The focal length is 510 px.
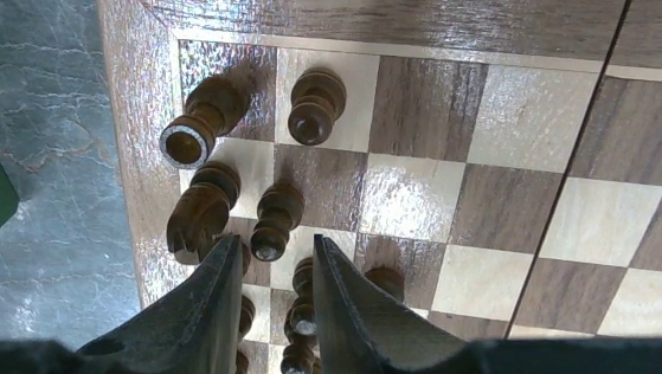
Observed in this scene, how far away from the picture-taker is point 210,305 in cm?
9.1

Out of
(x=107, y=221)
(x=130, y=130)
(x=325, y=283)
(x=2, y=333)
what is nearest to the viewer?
(x=325, y=283)

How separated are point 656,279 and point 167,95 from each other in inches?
6.62

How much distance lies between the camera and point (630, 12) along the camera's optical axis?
134 mm

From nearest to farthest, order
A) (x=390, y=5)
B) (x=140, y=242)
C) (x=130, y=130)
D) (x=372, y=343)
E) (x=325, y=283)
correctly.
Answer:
1. (x=372, y=343)
2. (x=325, y=283)
3. (x=390, y=5)
4. (x=130, y=130)
5. (x=140, y=242)

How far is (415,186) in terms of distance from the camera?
0.540 feet

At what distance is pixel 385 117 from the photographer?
154 millimetres

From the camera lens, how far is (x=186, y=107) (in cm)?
14.9

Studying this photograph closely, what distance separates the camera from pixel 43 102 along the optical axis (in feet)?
0.62

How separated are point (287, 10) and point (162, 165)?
68 mm

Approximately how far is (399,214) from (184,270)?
0.09 m

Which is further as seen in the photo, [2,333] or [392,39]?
[2,333]

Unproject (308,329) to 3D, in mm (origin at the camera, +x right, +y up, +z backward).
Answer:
(-8, -46, -164)

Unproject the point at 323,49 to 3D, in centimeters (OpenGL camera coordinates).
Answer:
(-0.2, 3.9, -14.5)

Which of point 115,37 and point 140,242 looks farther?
point 140,242

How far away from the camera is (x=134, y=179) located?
174 mm

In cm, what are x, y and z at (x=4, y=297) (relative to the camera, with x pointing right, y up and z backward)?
(-16.9, -5.7, -24.8)

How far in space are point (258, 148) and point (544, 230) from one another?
3.73 inches

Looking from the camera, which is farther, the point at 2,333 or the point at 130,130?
the point at 2,333

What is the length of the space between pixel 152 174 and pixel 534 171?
12.3cm

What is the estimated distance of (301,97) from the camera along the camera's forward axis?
141 mm

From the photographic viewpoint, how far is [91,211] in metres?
0.21

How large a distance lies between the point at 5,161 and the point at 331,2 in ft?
0.52
